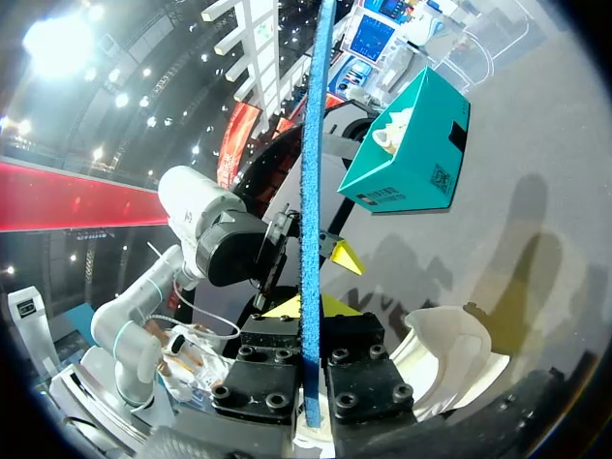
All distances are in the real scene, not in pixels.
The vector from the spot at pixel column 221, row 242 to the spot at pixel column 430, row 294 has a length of 11.5 inches.
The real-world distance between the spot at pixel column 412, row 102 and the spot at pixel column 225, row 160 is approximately 265.0 inches.
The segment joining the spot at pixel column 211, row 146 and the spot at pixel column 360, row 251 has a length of 285.6 inches.
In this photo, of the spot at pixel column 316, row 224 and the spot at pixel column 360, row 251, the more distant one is the spot at pixel column 360, row 251.
